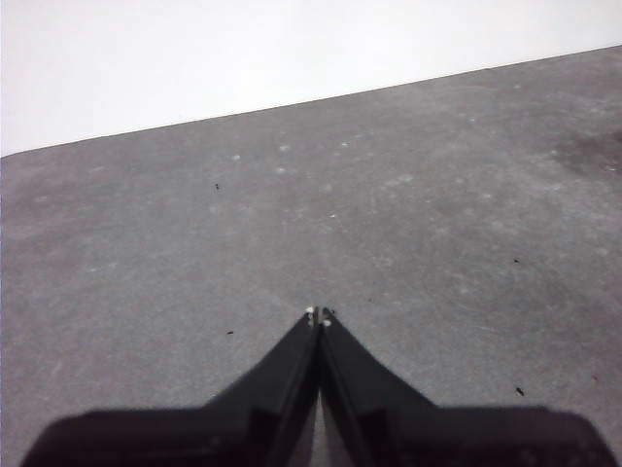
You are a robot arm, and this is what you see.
Is the gap between the camera and pixel (266,54) smaller than 200 cm?
=> yes
how far away is pixel (229,382) from pixel (51,410)
=> about 10.7 cm
From the camera's viewpoint, is pixel (156,67) closer in than pixel (74,336)?
=> no
Find the distance between pixel (347,399) and the camera.
=> about 8.2 cm
depth check: pixel (229,382) beyond pixel (123,146)?
=> no
Would pixel (51,410) be more than 20 cm from the camera in this shot?
=> yes
